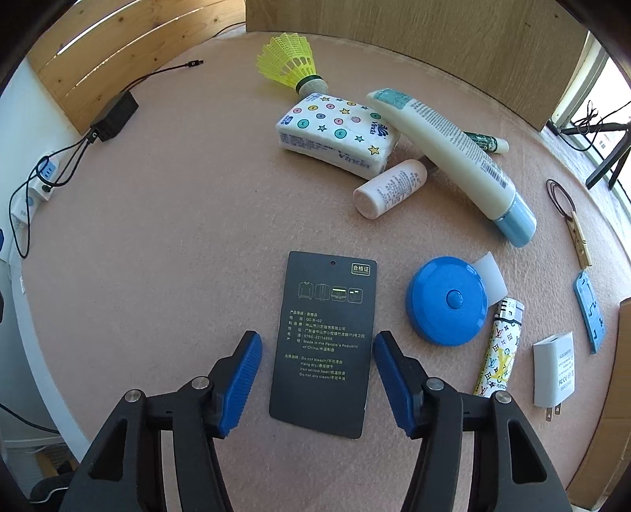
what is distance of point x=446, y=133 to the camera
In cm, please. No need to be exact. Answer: Roughly 11cm
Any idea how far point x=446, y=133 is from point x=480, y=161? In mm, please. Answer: Roughly 28mm
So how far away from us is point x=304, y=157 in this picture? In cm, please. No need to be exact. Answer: Roughly 16cm
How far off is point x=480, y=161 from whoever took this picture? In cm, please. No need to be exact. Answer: Roughly 11cm
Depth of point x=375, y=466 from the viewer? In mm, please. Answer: Roughly 100mm
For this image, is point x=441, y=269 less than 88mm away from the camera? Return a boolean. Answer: False
